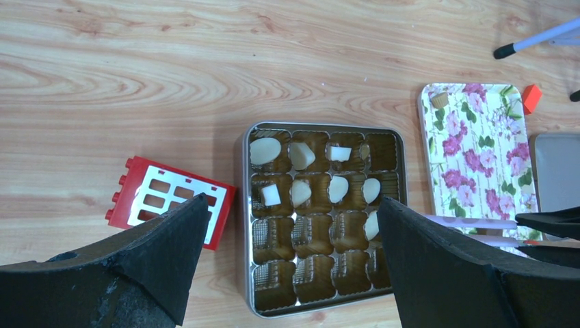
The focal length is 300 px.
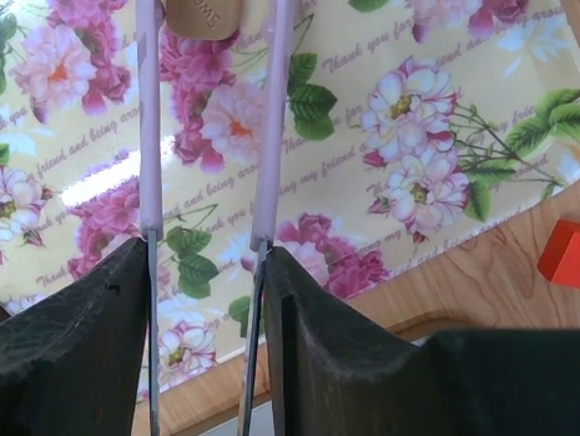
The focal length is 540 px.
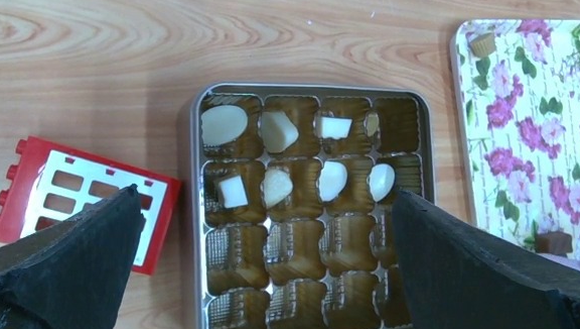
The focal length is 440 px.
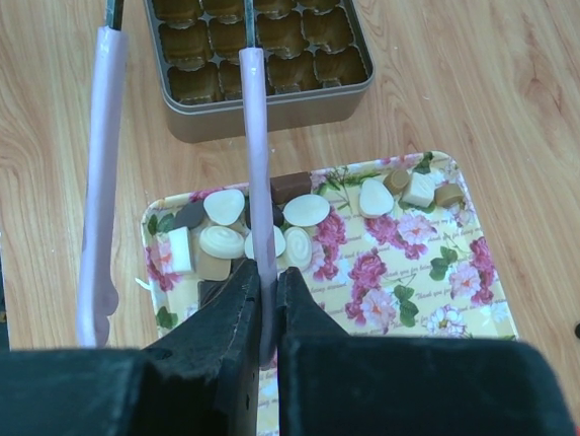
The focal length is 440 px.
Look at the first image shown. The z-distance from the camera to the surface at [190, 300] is 297 mm.
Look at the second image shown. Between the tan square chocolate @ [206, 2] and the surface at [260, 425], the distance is 199 mm.
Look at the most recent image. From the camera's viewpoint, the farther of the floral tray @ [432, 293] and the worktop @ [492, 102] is the worktop.
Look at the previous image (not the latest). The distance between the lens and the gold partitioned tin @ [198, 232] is 268 mm.
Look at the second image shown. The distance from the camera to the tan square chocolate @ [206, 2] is 186 mm.
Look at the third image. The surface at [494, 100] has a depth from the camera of 437 mm.
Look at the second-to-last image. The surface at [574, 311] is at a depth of 65 mm.
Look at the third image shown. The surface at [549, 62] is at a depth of 472 mm.
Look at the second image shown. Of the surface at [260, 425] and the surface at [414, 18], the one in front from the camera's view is the surface at [414, 18].
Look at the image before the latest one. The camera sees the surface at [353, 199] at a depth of 348 mm.
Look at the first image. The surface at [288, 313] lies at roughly 275 mm from the camera.
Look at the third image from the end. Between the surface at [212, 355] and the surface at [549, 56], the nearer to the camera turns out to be the surface at [549, 56].
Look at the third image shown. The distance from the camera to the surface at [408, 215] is 134 mm.
